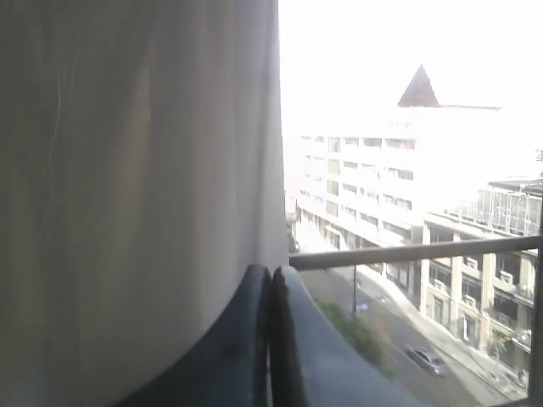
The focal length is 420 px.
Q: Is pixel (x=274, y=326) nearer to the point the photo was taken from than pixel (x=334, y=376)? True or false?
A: false
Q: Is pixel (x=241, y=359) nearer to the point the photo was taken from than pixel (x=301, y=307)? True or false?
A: true
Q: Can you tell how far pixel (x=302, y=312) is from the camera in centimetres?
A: 8.9
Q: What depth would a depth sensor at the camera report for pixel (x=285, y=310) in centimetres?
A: 9.0
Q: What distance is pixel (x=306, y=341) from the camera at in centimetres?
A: 7.8
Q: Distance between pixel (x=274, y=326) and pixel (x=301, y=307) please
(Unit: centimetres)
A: 0.9
